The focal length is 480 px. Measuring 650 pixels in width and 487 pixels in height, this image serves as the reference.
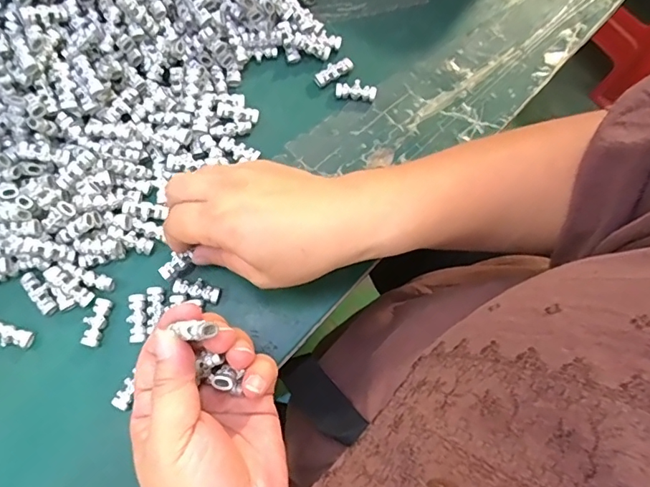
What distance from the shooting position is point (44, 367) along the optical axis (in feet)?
0.958

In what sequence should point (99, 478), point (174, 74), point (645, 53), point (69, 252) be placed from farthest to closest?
point (645, 53)
point (174, 74)
point (69, 252)
point (99, 478)

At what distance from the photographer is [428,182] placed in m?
0.279

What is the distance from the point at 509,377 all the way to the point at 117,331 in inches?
8.93

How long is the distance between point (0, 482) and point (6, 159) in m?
0.199

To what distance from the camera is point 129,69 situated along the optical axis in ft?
1.096

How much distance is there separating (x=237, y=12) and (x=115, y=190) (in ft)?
0.523

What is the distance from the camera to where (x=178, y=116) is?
0.333 metres

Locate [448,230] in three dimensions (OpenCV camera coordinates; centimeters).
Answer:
(6.9, -0.7, 27.8)

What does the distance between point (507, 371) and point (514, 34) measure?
0.973ft

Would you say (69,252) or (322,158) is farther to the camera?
(322,158)

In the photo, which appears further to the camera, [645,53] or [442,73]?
[645,53]

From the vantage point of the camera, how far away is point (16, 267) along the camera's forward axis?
0.301 m

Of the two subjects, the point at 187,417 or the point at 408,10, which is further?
the point at 408,10

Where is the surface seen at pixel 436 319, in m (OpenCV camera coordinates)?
(0.076, 0.052, 0.336)

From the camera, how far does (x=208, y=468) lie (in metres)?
0.209

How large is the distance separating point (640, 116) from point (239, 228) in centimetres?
23.2

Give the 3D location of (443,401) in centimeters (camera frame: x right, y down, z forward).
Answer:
(5.2, 7.0, 21.7)

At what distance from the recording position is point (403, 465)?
0.207 metres

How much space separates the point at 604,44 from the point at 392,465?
4.048 feet

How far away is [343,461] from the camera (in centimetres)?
23.5

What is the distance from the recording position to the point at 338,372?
1.257 feet

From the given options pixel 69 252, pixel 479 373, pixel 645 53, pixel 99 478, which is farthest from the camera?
pixel 645 53
